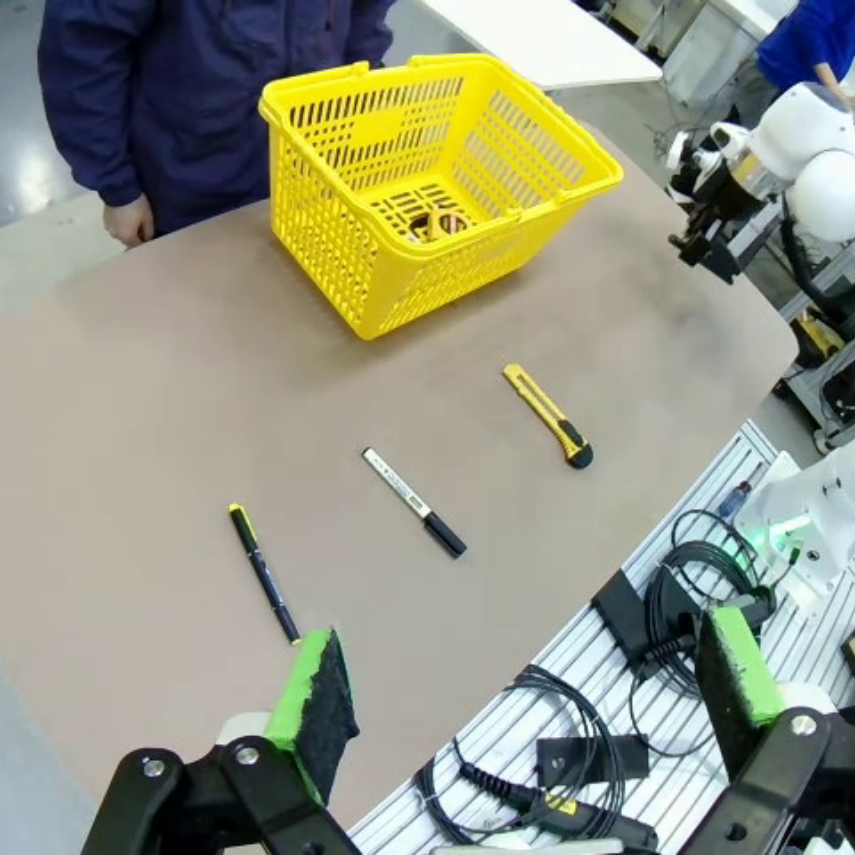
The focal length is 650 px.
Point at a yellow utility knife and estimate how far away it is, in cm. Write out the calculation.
Location: (579, 453)
Opposite edges: (514, 364), (587, 465)
Span in the image = √((587 - 514)² + (465 - 364)²) = 125 px
Actual span ≈ 14.3 cm
Depth = focal length × actual span / span in the image = 650 × 14.3 / 125 = 74.4 cm
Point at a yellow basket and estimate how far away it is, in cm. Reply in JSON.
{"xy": [449, 141], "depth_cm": 81.2}
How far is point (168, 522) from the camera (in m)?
0.51
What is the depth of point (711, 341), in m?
0.94
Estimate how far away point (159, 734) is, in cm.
42.9
